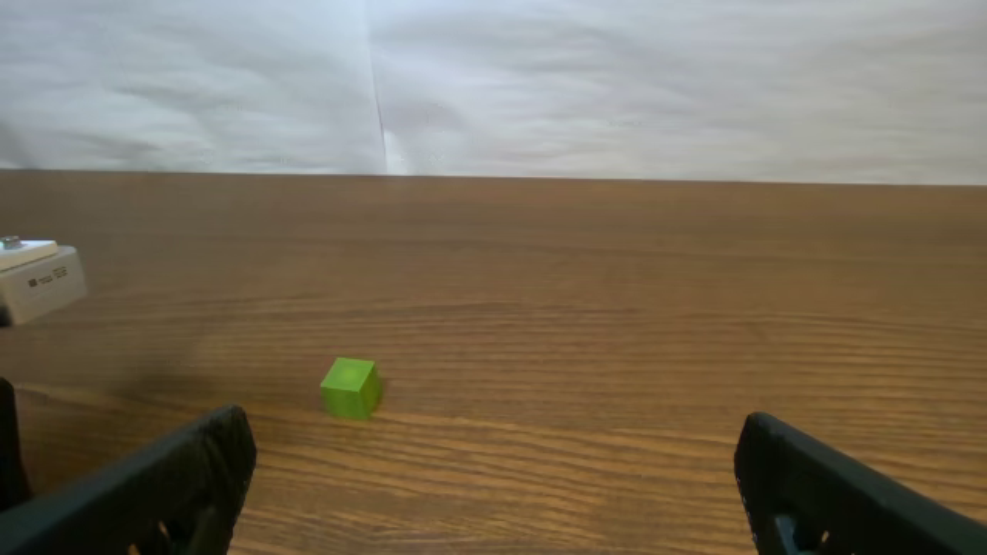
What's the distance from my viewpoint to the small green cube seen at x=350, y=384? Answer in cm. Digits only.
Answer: 31.5
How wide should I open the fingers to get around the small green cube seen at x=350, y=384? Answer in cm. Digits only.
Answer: 3.6
